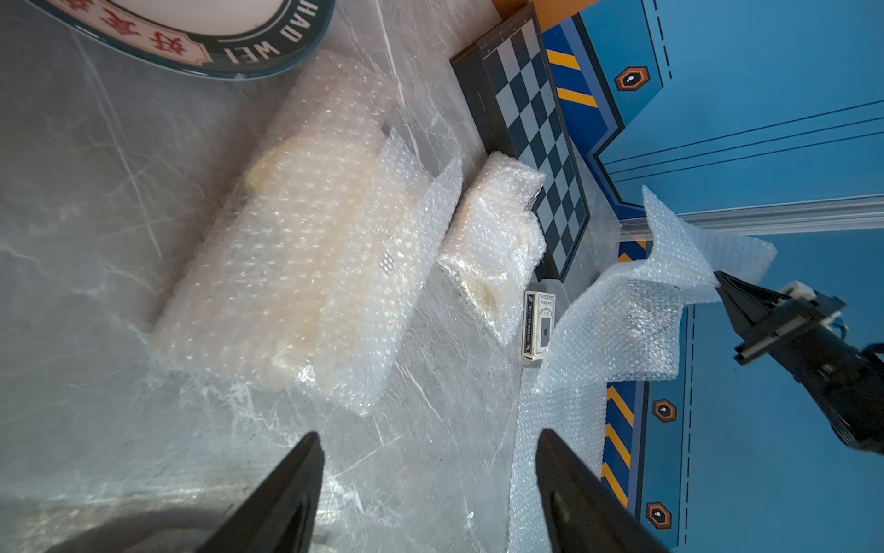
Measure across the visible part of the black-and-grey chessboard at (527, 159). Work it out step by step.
Real size ~ 30.8 cm
Edges: (491, 31), (562, 279)
Apparent size = sqrt((562 - 491)**2 + (279 - 31)**2) = 258 px
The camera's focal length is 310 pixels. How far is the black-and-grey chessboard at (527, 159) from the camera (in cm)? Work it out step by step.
Distance from the camera = focal length * real size / apparent size = 310 * 30.8 / 258 = 37.0 cm
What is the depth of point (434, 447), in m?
0.325
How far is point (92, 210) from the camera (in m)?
0.155
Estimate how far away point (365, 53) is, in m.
0.264
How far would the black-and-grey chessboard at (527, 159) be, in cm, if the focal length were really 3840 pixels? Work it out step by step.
Distance from the camera = focal length * real size / apparent size = 3840 * 30.8 / 258 = 458.4 cm
